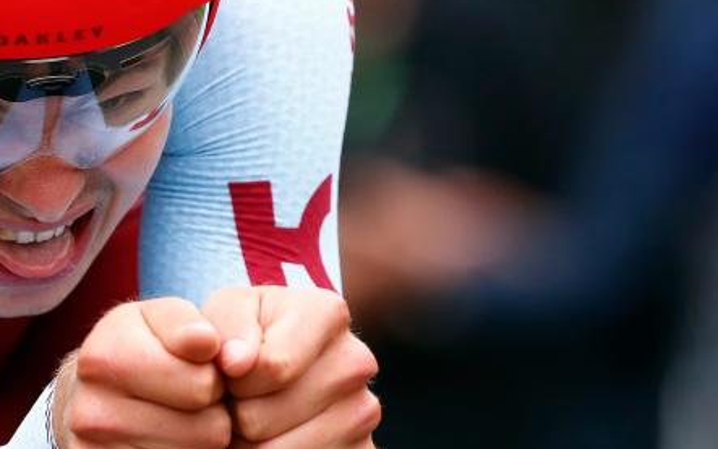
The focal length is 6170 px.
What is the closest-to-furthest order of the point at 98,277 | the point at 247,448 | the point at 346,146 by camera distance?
the point at 247,448 < the point at 98,277 < the point at 346,146

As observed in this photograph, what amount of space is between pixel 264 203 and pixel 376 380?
614 centimetres

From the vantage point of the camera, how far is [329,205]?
27.6ft

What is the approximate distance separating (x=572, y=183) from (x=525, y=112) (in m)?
0.21

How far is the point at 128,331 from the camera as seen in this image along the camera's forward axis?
21.5 feet

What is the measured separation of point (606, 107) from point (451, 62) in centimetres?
57

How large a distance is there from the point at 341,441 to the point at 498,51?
7691mm

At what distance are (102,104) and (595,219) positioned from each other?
280 inches

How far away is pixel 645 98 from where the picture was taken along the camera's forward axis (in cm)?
1417

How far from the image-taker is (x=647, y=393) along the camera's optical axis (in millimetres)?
15028

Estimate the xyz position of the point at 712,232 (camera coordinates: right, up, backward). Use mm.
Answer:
(808, -19, -14129)

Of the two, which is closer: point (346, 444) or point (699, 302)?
point (346, 444)

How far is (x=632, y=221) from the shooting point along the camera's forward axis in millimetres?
14445

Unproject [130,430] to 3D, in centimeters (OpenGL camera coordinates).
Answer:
(-24, -22, -656)

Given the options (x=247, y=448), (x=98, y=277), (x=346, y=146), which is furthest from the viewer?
(x=346, y=146)

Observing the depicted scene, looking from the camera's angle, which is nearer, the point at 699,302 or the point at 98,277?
the point at 98,277

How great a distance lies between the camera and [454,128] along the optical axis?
1441cm

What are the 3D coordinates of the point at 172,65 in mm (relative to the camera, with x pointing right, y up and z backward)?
(-226, 193, -7488)

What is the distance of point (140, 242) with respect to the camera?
858cm

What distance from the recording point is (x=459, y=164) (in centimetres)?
1450

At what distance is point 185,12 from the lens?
24.1 feet

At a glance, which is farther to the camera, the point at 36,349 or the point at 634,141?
the point at 634,141

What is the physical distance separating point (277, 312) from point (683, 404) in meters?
7.86
